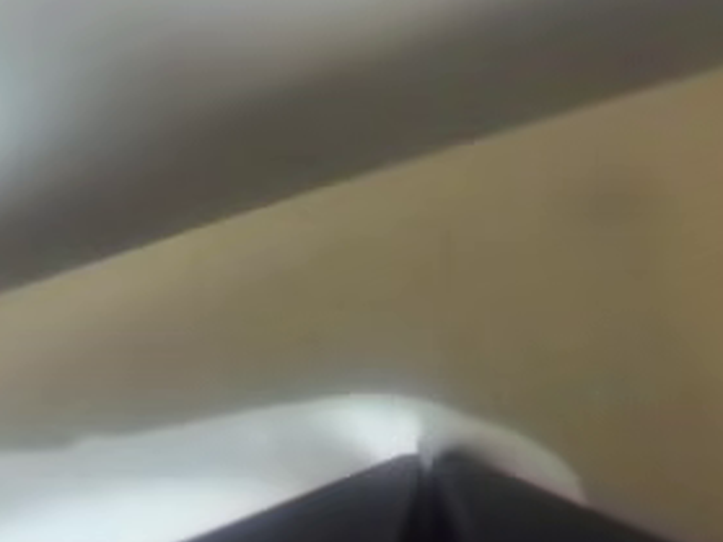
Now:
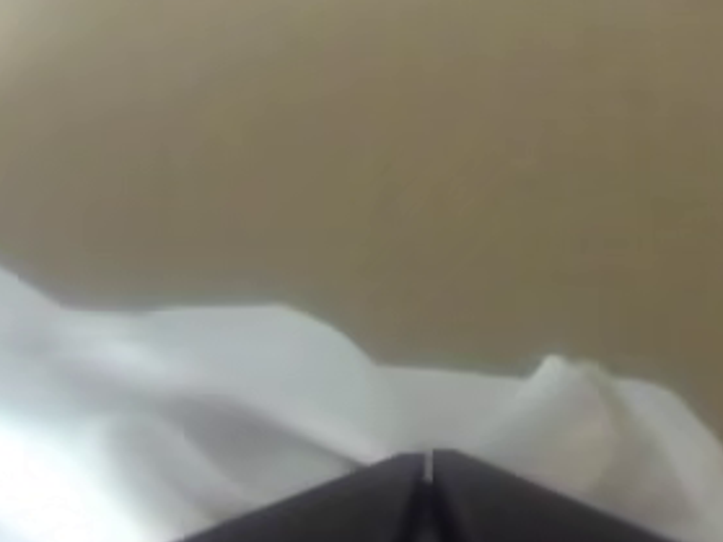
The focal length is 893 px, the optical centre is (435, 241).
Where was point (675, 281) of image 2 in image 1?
out of view
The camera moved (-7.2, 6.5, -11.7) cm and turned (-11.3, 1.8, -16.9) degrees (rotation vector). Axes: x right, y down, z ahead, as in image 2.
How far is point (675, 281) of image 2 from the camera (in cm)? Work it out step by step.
Same point in image 1: out of view, so can't triangulate
Estimated depth: about 33.5 cm
